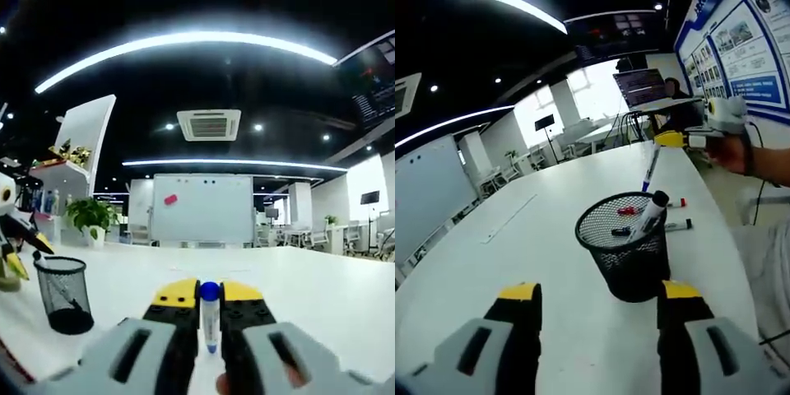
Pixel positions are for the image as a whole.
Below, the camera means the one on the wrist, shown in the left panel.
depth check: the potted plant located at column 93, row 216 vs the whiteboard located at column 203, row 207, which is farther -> the whiteboard
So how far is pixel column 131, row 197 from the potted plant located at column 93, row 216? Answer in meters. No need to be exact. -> 4.72 meters
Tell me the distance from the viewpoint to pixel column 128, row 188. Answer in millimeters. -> 5494 millimeters
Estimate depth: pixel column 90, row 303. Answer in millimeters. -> 240 millimeters
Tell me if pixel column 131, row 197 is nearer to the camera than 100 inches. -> no
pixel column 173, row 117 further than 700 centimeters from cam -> no
